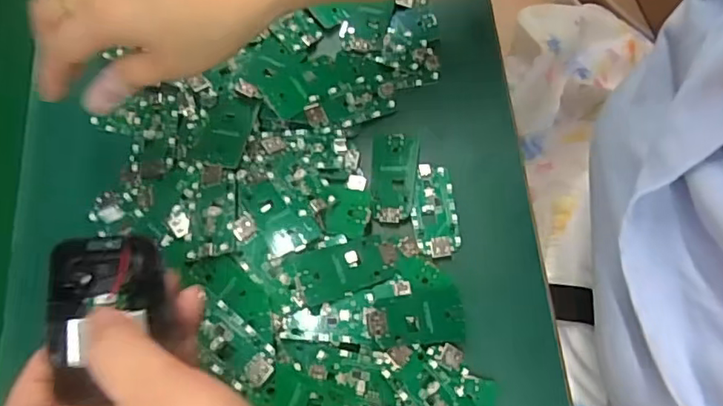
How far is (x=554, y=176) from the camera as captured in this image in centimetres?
40.4

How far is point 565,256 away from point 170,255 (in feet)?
0.83

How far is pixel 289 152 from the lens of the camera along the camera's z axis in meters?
0.39

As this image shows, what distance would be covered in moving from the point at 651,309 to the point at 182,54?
0.25 metres

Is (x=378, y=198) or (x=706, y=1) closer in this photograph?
(x=706, y=1)

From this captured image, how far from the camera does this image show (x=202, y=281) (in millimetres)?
350

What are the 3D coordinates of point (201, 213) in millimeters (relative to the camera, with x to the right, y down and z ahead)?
(-100, 6, 366)

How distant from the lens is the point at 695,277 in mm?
218

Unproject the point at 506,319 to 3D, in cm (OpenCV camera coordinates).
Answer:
(9.4, 7.5, 37.0)

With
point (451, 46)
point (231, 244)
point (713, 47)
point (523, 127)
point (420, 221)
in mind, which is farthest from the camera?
point (523, 127)

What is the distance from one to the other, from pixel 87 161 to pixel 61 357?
8.07 inches

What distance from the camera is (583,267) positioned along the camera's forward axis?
0.37m

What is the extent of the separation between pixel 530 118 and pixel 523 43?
0.302 ft

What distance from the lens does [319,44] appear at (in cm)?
43.5

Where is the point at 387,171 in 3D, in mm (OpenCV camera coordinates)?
(18, -22, 394)

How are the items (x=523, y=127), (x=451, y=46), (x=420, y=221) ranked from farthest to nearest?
1. (x=523, y=127)
2. (x=451, y=46)
3. (x=420, y=221)

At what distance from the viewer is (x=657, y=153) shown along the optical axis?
0.742 feet

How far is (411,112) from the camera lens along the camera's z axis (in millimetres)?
407

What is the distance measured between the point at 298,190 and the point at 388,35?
14.2 cm

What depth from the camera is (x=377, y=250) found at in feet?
1.20

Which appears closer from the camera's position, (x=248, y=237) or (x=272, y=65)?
(x=248, y=237)

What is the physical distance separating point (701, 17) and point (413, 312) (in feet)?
0.72

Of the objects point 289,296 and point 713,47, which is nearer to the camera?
point 713,47
